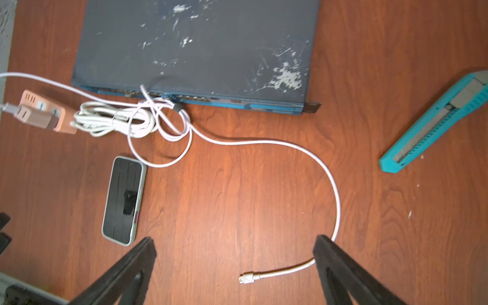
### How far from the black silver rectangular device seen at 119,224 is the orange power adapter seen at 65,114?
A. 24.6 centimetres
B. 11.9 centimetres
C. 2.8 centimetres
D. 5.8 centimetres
A

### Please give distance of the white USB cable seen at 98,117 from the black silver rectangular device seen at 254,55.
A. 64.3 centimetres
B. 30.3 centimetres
B

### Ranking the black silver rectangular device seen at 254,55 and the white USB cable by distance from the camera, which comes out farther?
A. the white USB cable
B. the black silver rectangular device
A

